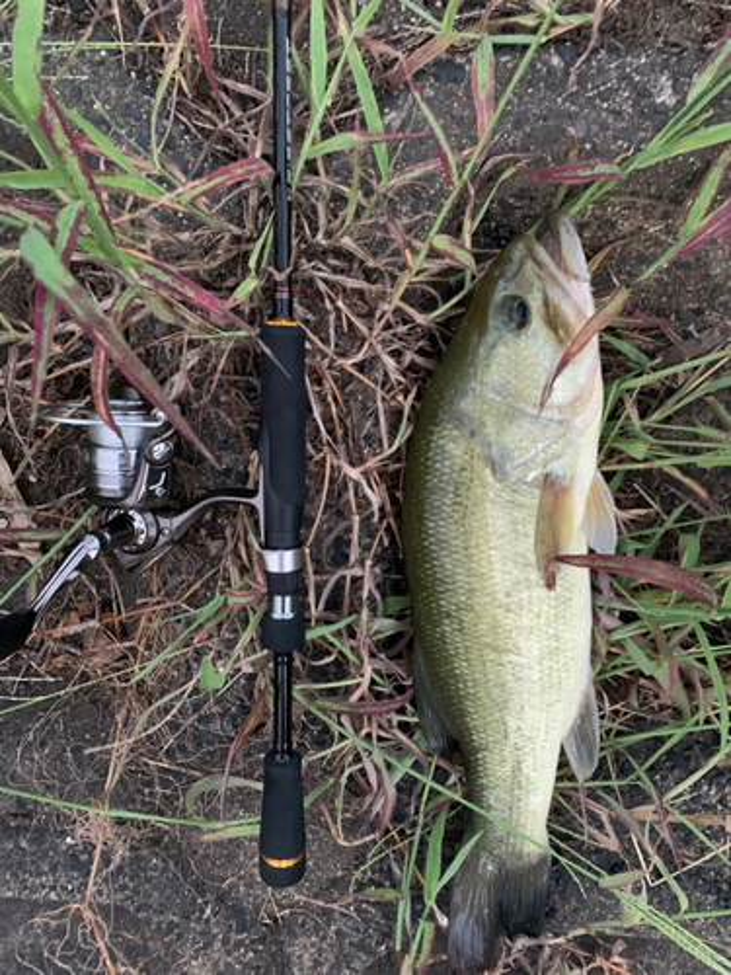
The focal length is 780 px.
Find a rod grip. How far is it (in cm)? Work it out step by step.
Pixel: (281, 821)
Endpoints: (281, 886), (283, 757)
Size in pixels = sqrt((283 - 281)^2 + (886 - 757)^2) = 129 px
Physical size ≈ 7.2 cm
Depth = focal length * physical size / size in pixels = 780 * 7.2 / 129 = 43.5 cm
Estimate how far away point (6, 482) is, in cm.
50.7
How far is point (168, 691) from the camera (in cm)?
53.3
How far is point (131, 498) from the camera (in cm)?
44.3
